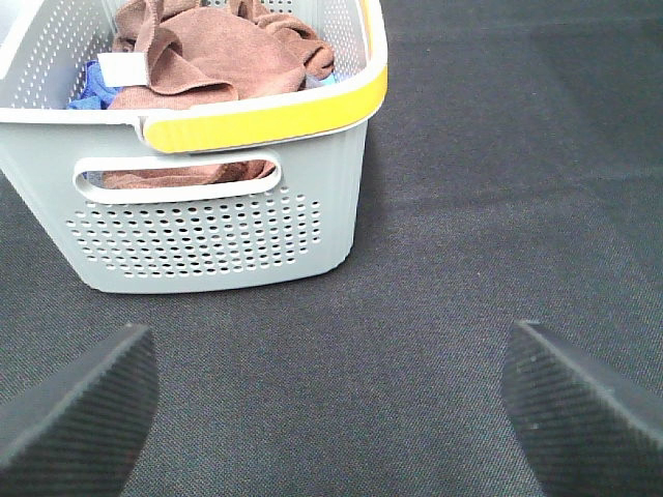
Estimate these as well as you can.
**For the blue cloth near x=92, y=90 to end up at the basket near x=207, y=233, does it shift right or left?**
right

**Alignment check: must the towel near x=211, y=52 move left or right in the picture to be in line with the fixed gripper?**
right

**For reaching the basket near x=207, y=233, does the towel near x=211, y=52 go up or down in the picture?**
down

